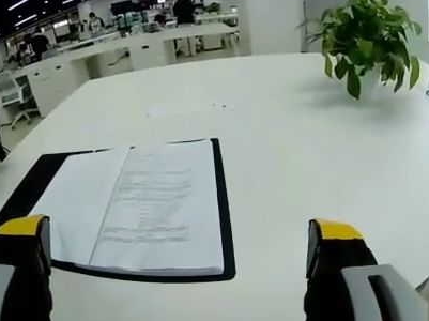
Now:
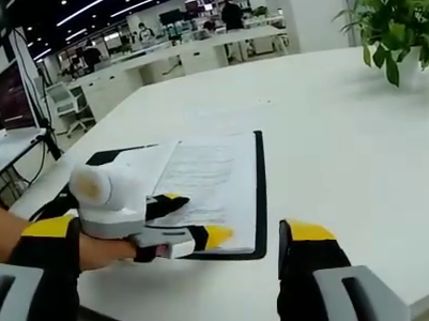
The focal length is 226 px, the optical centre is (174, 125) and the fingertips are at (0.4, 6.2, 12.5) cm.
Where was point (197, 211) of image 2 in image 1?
[158, 228]
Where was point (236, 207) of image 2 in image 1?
[199, 224]
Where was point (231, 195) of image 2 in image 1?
[193, 211]
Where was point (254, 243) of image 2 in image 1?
[222, 263]
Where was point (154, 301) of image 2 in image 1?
out of view
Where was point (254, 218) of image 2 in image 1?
[218, 237]
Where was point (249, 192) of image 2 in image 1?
[211, 207]
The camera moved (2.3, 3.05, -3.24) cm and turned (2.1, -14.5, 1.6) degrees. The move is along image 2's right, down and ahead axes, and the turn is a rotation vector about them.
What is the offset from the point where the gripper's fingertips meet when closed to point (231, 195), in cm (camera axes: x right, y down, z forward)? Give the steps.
Match in image 1: (193, 211)
Lens distortion: small
Without the rotation = (193, 211) rotated by (-2.1, 14.5, -1.6) degrees = (257, 225)
Parallax in y = 225 - 195 = 30 px
Pixels from centre = 225 - 125 = 100 px
Depth = (focal length * move down - pixels from centre * move ahead) / parallax = (226 * 3.05 - 100 * (-3.24)) / 30 = (689.3 - (-324)) / 30 = 1013.3 / 30 = 33.8 cm
Right of the camera: about 8.9 cm
Down from the camera: about 11.0 cm
Offset = (right, down, depth) - fingertips = (8.9, 11.0, 33.8) - (0.4, 6.2, 12.5) = (8.5, 4.8, 21.3) cm
Between the fingers? no
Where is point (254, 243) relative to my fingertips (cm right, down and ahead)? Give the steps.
Match in image 1: (222, 263)
Lens distortion: too large to triangulate
Estimated depth: about 24.4 cm
Right of the camera: about 9.9 cm
Down from the camera: about 14.8 cm
Offset = (right, down, depth) - fingertips = (9.9, 14.8, 24.4) - (0.4, 6.2, 12.5) = (9.5, 8.6, 11.9) cm
Between the fingers? no
